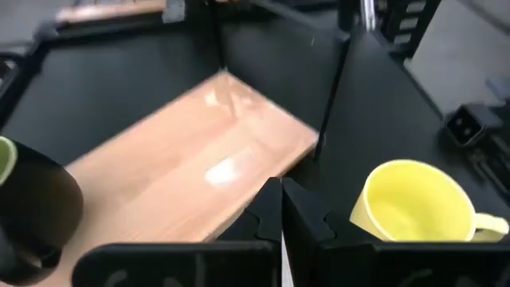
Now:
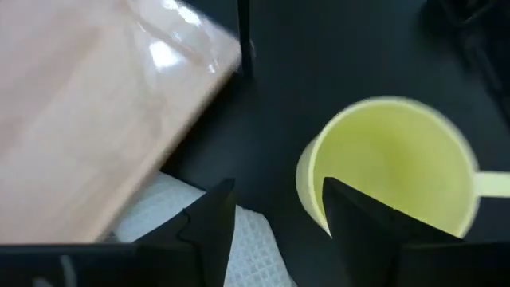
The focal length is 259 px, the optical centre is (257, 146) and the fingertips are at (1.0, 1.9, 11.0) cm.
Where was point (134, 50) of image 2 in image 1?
[246, 136]
